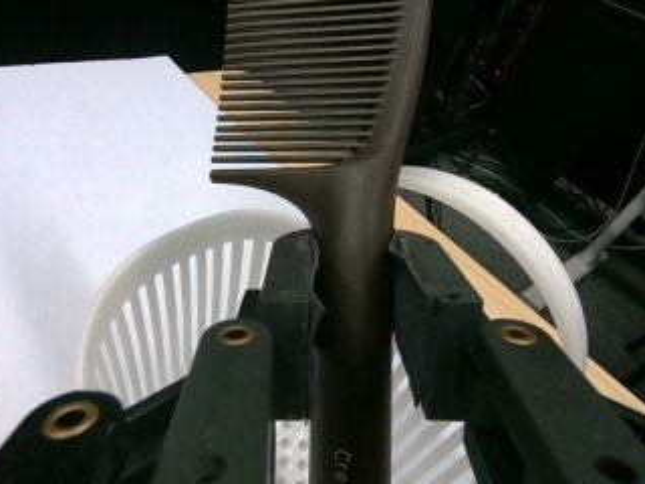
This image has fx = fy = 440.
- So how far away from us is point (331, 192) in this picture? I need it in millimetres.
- I'd say 90 mm.
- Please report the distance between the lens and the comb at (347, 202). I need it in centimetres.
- It's roughly 9.0 cm from the lens.
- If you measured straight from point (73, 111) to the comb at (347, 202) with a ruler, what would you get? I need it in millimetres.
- Close to 321 mm.
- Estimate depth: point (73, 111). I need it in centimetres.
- I'd say 32.8 cm.
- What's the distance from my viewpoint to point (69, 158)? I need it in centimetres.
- Estimated at 29.2 cm.
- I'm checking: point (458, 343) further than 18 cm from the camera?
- no
